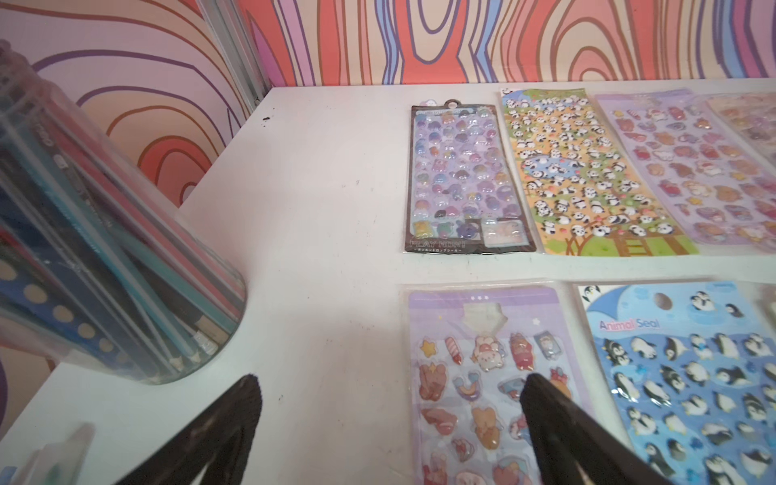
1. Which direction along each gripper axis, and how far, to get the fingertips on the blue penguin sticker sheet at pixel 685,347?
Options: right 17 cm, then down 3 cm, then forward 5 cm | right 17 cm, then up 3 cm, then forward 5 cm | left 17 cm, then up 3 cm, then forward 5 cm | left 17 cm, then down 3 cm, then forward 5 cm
right 17 cm, then down 3 cm, then forward 5 cm
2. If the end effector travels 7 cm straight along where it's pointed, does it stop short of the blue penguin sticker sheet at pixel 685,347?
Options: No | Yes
No
